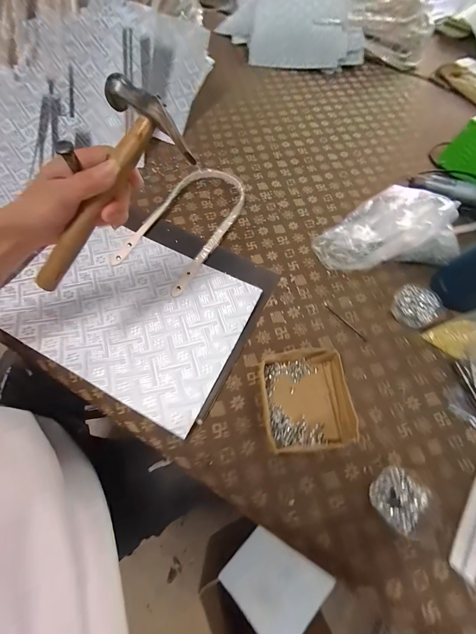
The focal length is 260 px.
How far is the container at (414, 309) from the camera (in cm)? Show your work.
Edge pixels: (390, 306), (443, 306)
Physical span across the view: about 9.5 cm
Span in pixels = 443 - 390 = 53 px
Depth = focal length * physical span / span in pixels = 260 * 9.5 / 53 = 46.6 cm
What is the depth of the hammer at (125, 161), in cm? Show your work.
Edge pixels: (123, 75), (46, 291)
Physical span across the view: about 25.3 cm
Span in pixels = sqrt((123 - 46)^2 + (291 - 75)^2) = 229 px
Depth = focal length * physical span / span in pixels = 260 * 25.3 / 229 = 28.7 cm
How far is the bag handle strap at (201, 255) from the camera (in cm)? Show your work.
Edge pixels: (112, 264), (240, 181)
Physical span across the view: about 31.2 cm
Span in pixels = sqrt((240 - 112)^2 + (264 - 181)^2) = 153 px
Depth = focal length * physical span / span in pixels = 260 * 31.2 / 153 = 53.0 cm
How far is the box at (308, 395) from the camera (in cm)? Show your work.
Edge pixels: (308, 349), (308, 452)
Physical span across the view: about 15.8 cm
Span in pixels = 452 - 349 = 103 px
Depth = focal length * physical span / span in pixels = 260 * 15.8 / 103 = 39.9 cm
